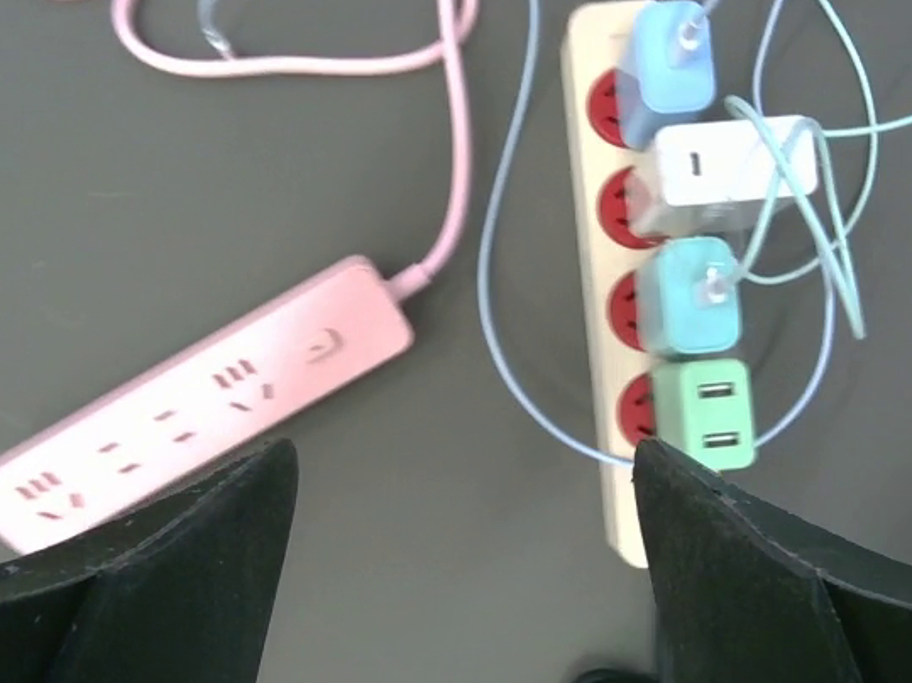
Does a band rising from the image's bottom edge touch the pink power strip before it touches the charger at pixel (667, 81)?
Answer: Yes.
If the adapter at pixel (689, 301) tows the pink power strip behind it, which way is the pair heading in the image, left or right?
Answer: Right.
Suppose the robot wants the charger to leave its view as fast as possible. Should it rotate the camera left or right?
Answer: Left.
If the image is split into two equal columns numbered 0 and 1 from the right, which holds the charger, column 1 or column 0?
Answer: Column 0.
Should I advise someone starting from the adapter to search to the left in the image for the pink power strip?
Answer: Yes.
